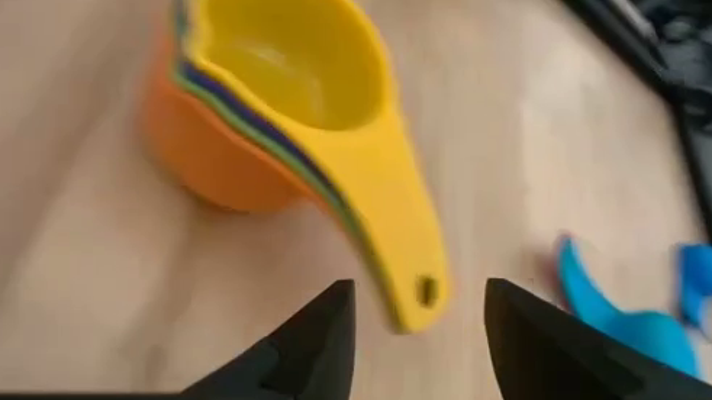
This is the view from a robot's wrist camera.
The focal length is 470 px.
For the log: distance between the spot at [158, 167] and the spot at [305, 105], in inches? A rough figure will do. Format: JSON
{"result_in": 2}
Taking 5 in as the threshold, is the spot at [305, 105] beyond it from the camera? Format: JSON
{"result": true}
Is distance camera to the spot at [535, 371] smaller than 4 in? Format: JSON
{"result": true}
Let me check the distance from the spot at [535, 371] to the spot at [679, 81]. In inches, please. A rough figure will do. Format: JSON
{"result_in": 26}
Determine the distance from the spot at [400, 368] to the spot at [10, 229]. In inches, please. A rough figure will do. Format: JSON
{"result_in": 6}
